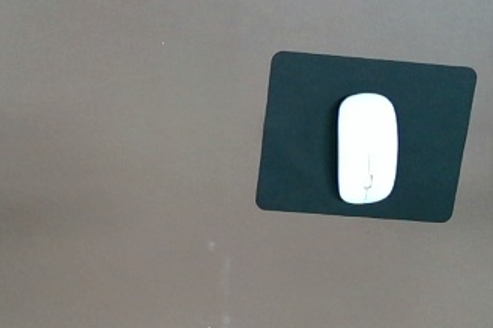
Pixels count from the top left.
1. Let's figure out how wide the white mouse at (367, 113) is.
approximately 5.8 cm
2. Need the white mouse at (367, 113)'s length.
approximately 10.8 cm
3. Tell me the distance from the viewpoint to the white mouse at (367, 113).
approximately 56.5 cm
